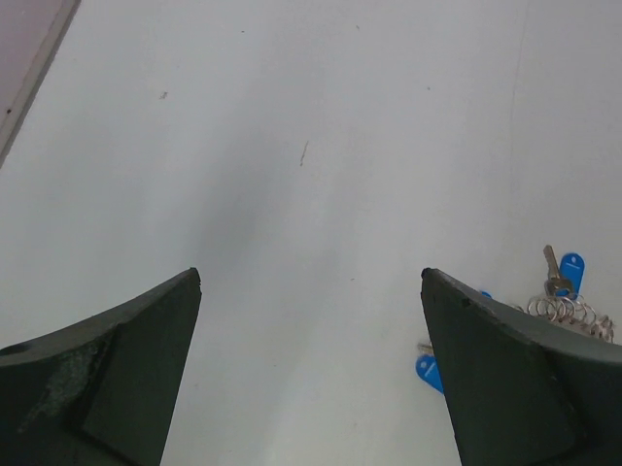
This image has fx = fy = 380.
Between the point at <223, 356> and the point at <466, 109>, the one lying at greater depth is the point at <466, 109>.
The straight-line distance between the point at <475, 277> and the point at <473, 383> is twenty-seven centimetres.
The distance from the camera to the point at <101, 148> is thirty-three centimetres.
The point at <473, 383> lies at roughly ten centimetres from the camera.
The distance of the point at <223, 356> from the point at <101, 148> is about twenty-one centimetres.
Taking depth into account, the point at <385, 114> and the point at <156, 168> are twenty-two centimetres apart.
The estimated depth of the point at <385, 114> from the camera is thirty-seven centimetres.
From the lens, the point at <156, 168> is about thirty-three centimetres away.
